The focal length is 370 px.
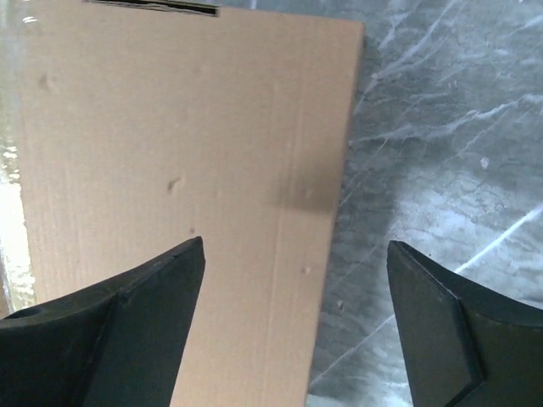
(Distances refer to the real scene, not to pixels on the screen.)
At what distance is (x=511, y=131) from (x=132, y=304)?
0.176 metres

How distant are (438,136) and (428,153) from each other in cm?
1.0

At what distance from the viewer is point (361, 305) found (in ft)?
0.789

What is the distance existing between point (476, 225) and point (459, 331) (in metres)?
0.130

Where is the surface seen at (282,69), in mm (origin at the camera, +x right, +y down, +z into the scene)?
(5, -58, 161)

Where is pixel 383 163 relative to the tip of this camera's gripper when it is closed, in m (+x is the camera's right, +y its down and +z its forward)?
(0.055, -0.041, 0.059)

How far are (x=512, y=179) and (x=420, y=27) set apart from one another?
8.9cm

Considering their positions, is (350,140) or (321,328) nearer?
(350,140)

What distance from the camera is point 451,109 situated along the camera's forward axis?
17.9 centimetres

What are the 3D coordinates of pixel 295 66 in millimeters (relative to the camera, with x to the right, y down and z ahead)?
(11, -59, 159)

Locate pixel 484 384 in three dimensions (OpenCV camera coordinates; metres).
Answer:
(0.040, 0.034, 0.066)

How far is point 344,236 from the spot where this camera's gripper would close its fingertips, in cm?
9.4

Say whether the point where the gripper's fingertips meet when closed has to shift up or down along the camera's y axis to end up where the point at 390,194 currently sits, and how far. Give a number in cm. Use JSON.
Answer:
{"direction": "up", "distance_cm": 2.3}

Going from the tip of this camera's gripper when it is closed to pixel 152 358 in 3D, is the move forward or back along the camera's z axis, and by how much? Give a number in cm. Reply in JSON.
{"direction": "back", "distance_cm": 4.2}

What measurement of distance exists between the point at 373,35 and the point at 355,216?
0.344ft

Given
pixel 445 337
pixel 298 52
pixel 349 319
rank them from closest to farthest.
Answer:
1. pixel 445 337
2. pixel 298 52
3. pixel 349 319

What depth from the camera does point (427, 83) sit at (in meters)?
0.183

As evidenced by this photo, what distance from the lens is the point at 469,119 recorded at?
175 mm

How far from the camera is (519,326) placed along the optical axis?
56 mm

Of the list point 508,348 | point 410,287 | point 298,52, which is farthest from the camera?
point 298,52

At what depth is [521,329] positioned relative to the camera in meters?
0.054

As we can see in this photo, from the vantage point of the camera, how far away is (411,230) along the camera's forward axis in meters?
0.207

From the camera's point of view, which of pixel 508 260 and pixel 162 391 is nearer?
pixel 162 391

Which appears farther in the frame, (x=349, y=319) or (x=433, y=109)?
(x=349, y=319)

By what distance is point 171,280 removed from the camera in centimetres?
12.1

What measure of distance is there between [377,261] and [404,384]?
8.8 cm

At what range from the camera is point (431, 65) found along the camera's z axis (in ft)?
0.589
